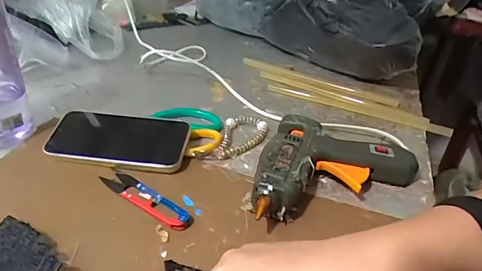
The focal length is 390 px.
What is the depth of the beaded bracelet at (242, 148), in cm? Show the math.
Opposite edges: (212, 155), (266, 123)
Real size ≈ 7.9 cm
Apparent size = √((266 - 212)² + (155 - 123)²) = 63 px
Distance from the camera = focal length × real size / apparent size = 390 × 7.9 / 63 = 48.9 cm
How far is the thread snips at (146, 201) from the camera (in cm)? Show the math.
Opposite edges: (99, 176), (184, 229)
Real size ≈ 10.0 cm
Apparent size = √((184 - 99)² + (229 - 176)²) = 100 px
Distance from the camera = focal length × real size / apparent size = 390 × 10.0 / 100 = 39.0 cm
